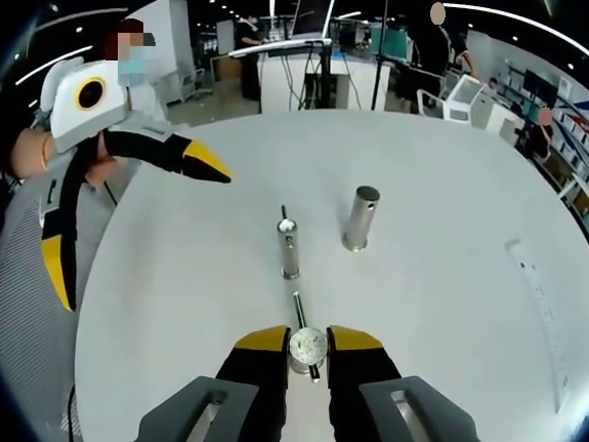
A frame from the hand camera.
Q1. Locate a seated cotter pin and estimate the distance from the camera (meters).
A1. (285, 222), 0.15 metres

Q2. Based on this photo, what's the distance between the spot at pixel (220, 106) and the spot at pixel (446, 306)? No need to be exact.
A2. Around 3.31 metres.

